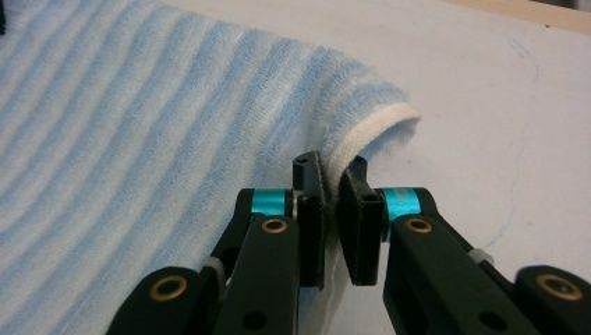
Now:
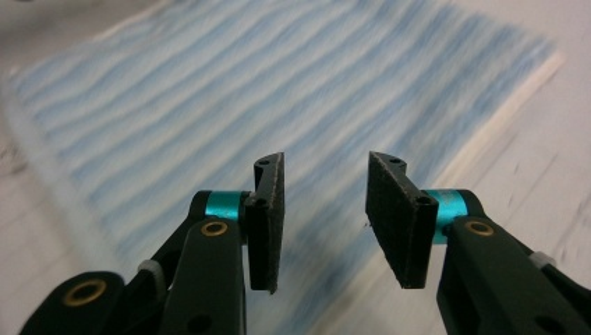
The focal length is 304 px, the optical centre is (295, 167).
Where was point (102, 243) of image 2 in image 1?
out of view
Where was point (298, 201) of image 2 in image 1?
out of view
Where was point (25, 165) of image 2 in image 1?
out of view
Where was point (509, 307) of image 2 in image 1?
on the gripper
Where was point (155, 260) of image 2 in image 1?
on the gripper
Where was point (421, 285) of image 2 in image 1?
on the gripper
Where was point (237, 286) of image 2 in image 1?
on the gripper
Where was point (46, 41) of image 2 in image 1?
out of view
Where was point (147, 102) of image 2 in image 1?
out of view
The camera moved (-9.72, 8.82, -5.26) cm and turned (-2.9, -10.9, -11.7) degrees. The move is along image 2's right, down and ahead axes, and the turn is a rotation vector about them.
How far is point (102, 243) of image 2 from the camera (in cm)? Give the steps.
Match in image 1: out of view, so can't triangulate
Depth ≈ 14.6 cm
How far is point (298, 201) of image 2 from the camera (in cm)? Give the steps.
Match in image 1: out of view, so can't triangulate
Depth ≈ 14.8 cm
